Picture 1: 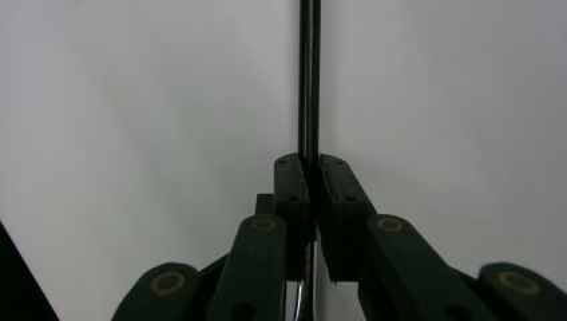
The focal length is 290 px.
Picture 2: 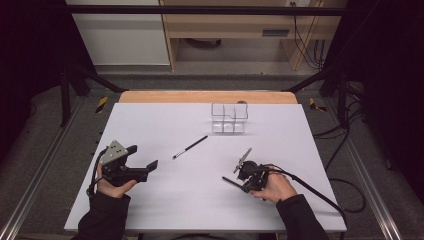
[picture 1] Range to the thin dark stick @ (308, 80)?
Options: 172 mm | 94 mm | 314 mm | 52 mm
94 mm
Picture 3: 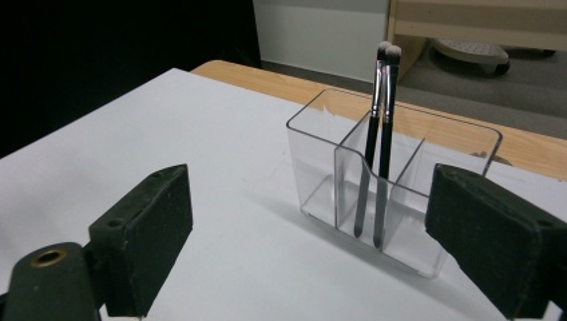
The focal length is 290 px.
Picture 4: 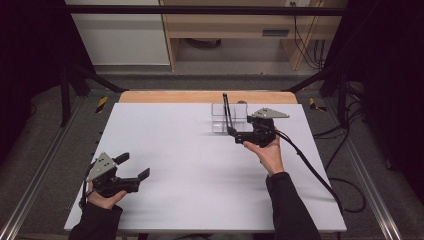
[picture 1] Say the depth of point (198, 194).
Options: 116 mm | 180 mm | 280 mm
116 mm
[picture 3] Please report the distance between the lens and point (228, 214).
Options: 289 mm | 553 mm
289 mm
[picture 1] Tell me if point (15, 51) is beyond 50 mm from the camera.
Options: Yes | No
Yes
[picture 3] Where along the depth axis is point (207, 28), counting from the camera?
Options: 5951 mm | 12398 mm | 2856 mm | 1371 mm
1371 mm
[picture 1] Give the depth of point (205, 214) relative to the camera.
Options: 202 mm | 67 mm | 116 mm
116 mm
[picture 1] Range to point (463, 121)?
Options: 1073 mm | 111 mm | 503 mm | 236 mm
111 mm
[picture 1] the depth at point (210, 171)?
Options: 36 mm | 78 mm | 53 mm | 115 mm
115 mm
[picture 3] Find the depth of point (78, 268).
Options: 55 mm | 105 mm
55 mm
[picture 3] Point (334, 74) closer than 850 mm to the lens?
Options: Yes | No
No
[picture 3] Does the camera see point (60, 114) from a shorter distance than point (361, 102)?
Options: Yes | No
No
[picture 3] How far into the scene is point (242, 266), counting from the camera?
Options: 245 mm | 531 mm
245 mm
